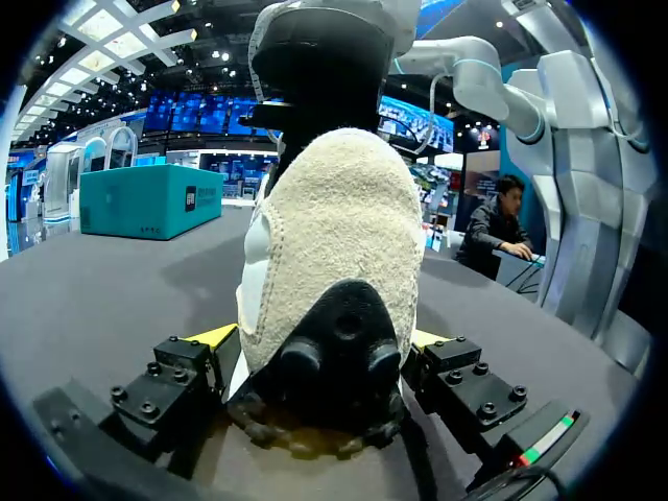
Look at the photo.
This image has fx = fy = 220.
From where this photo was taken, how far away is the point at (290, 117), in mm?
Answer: around 128 mm
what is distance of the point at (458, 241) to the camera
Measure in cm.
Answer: around 156.6 cm
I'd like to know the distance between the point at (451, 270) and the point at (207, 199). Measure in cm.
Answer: around 59.8 cm
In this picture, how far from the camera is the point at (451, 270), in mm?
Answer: around 368 mm
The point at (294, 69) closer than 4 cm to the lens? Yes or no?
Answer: no
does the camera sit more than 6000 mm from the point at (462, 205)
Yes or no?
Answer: no
